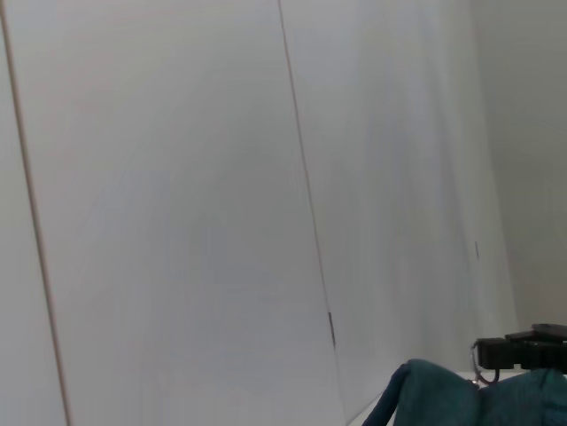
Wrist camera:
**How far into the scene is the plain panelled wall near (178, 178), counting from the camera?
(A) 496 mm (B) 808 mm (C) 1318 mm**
(A) 496 mm

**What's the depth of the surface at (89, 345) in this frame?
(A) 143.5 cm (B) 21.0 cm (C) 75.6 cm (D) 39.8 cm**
(D) 39.8 cm

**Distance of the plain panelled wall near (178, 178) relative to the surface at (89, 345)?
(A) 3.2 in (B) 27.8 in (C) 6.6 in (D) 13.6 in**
(C) 6.6 in

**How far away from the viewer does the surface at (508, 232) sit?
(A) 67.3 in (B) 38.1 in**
(A) 67.3 in

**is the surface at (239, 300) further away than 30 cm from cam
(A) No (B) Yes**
(B) Yes

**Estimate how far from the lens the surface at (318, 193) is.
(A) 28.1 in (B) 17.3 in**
(A) 28.1 in

